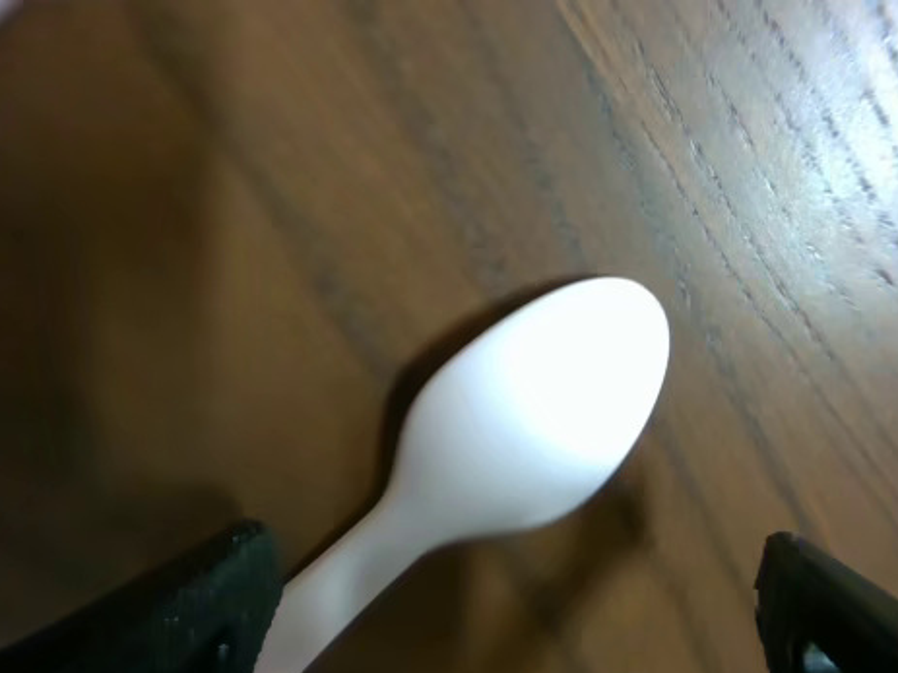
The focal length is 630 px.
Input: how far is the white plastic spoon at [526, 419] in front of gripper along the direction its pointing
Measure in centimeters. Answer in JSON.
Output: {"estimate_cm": 1.8}
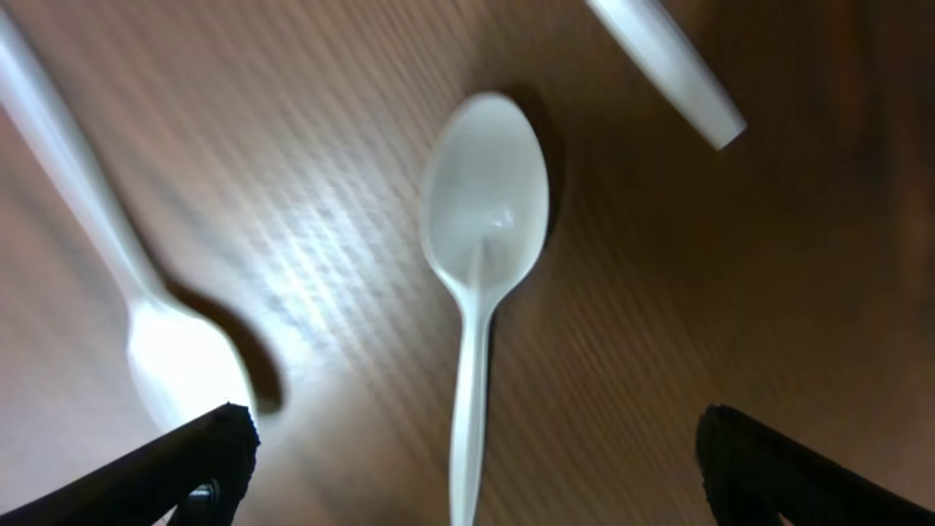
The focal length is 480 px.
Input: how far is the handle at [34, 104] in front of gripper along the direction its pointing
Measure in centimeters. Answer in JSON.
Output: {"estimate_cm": 8.2}
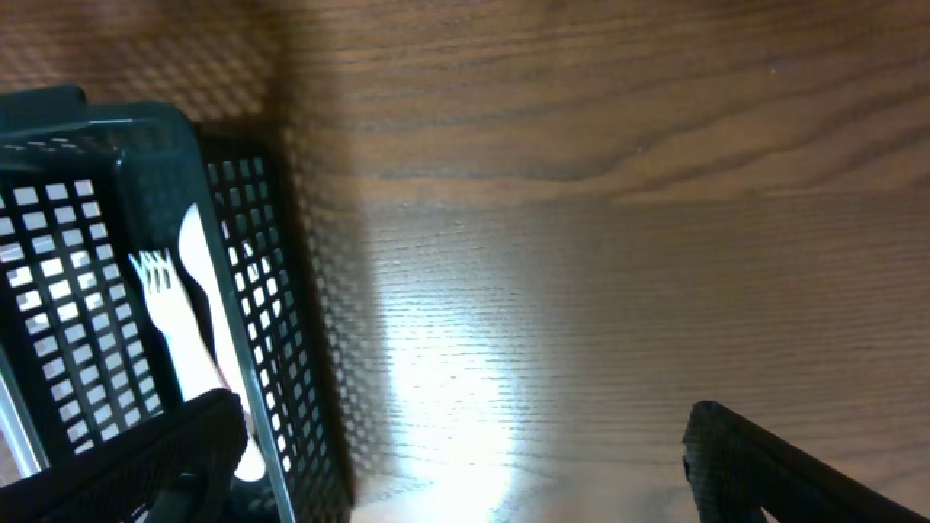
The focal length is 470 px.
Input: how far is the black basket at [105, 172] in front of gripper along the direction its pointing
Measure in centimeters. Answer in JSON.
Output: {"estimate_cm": 19.0}
